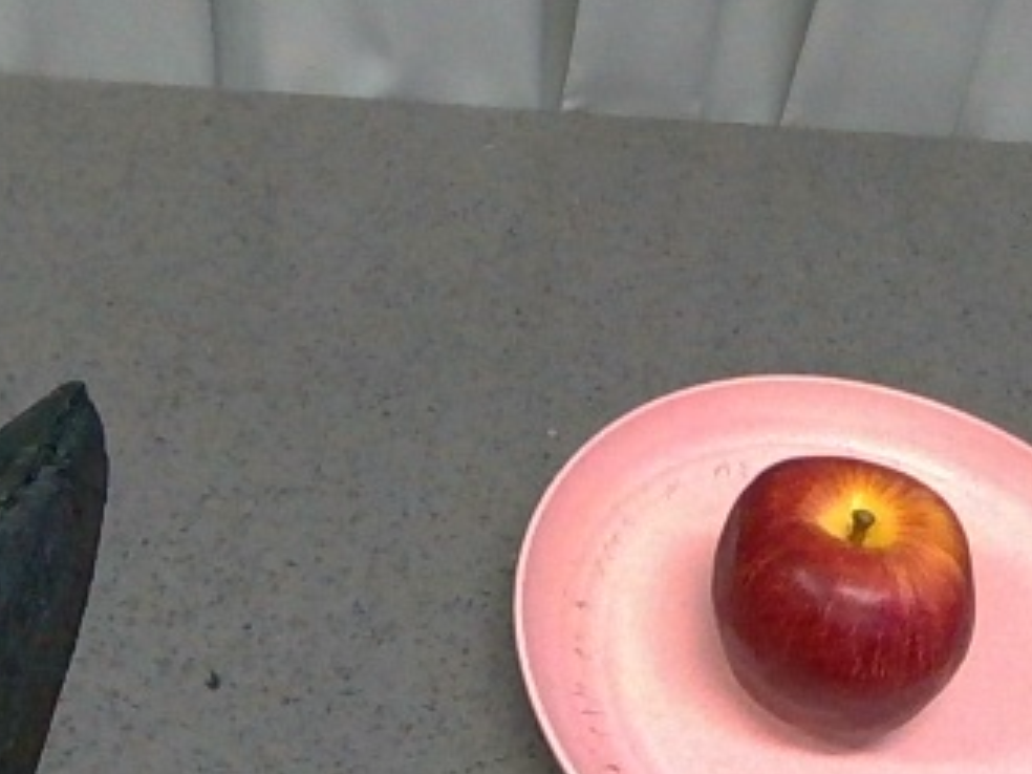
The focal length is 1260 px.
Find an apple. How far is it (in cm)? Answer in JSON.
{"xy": [841, 558], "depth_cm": 36.2}
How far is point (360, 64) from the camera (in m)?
0.724
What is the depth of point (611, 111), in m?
0.729
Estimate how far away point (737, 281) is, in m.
0.601
